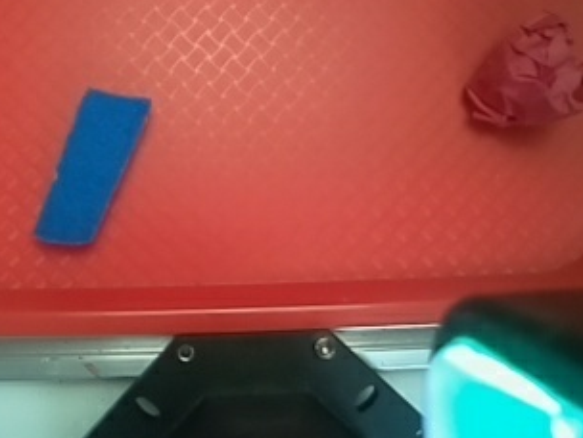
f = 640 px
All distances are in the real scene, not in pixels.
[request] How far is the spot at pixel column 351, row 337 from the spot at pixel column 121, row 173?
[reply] ~0.122 m.
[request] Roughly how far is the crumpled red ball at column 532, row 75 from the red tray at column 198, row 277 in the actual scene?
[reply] ~0.164 m.
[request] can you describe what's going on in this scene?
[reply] a red tray with a woven-looking texture holds a flat blue strip on the left and a crumpled dark red wad on the right. along the bottom there's a black gripper part with screws, and a glowing teal piece in the lower right corner.
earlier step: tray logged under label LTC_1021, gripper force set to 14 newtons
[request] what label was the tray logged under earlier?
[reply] label LTC_1021
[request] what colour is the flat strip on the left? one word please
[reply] blue
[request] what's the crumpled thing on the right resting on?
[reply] it's resting on the textured red tray.
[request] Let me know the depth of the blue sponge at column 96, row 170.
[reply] ~0.257 m.
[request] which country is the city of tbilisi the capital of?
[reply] tbilisi is the capital of georgia.
